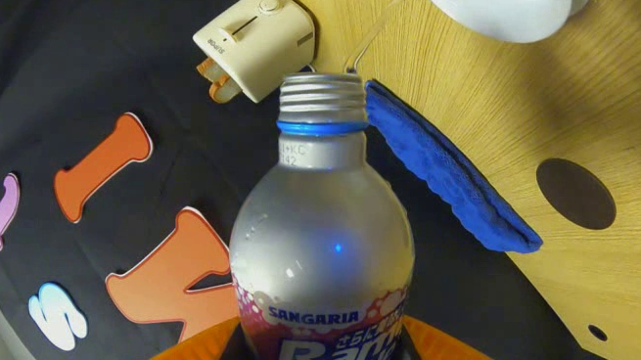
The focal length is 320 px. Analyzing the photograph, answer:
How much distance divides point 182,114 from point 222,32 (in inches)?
10.25

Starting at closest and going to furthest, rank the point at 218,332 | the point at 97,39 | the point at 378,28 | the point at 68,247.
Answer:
1. the point at 218,332
2. the point at 378,28
3. the point at 97,39
4. the point at 68,247

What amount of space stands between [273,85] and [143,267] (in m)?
0.478

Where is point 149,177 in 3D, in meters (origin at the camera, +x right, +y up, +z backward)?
(-0.356, 0.010, -0.583)

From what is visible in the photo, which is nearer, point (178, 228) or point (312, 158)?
point (312, 158)

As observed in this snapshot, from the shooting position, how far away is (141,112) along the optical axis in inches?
21.45

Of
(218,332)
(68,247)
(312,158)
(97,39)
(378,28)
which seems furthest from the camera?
(68,247)

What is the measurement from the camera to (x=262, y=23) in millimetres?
372

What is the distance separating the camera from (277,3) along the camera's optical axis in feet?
1.174

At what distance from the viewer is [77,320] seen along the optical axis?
1.828 ft

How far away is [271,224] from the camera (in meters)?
0.088

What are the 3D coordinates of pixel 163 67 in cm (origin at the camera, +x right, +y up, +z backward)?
(-30.7, 25.8, -52.7)

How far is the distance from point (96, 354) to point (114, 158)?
592mm

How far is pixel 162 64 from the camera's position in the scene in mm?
524

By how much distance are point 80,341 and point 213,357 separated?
870 millimetres

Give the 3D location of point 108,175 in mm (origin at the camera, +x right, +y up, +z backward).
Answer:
(-455, 17, -562)

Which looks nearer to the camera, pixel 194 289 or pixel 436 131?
pixel 436 131

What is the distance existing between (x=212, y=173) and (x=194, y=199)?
0.221 ft

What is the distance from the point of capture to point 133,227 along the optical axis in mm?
569

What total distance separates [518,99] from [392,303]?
0.225 meters

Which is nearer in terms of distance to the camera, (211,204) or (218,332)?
(218,332)

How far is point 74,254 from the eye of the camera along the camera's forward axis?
0.578 m

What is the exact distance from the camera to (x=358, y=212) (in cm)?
8.9
